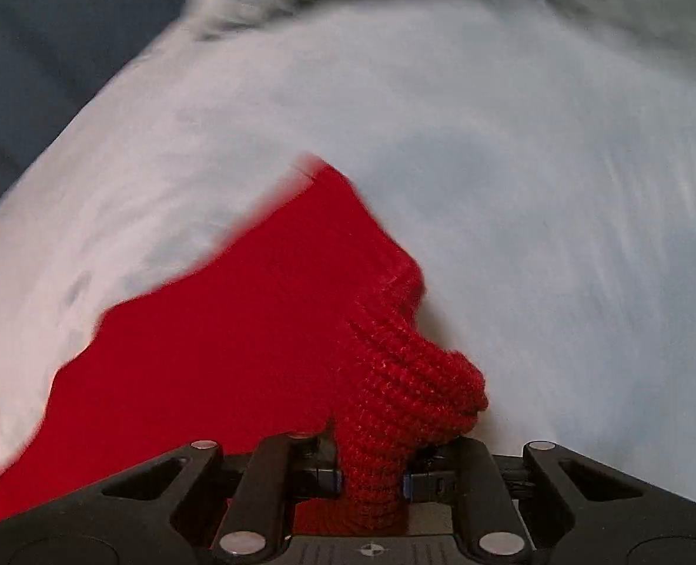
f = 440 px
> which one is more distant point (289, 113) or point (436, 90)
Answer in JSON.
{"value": "point (289, 113)"}
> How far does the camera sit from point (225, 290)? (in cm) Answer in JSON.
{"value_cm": 30.4}
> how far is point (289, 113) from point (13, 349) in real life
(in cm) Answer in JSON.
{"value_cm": 53.9}
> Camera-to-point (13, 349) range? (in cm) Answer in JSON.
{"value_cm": 53.1}
